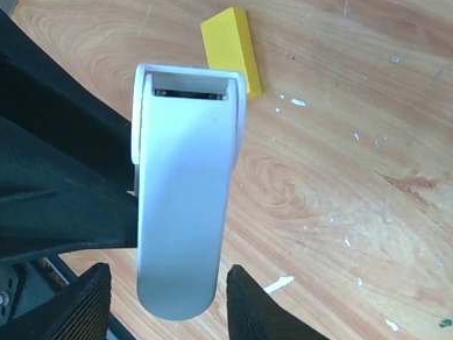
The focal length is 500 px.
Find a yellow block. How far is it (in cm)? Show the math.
Location: (227, 43)
Edges: (207, 59), (252, 50)
Apparent size = √((252 - 207)² + (59 - 50)²) = 46 px
Actual size ≈ 2.8 cm
Depth = focal length × actual size / apparent size = 500 × 2.8 / 46 = 30.4 cm
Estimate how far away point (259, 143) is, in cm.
29.1
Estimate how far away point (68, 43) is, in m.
0.398
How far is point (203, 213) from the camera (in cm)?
12.6
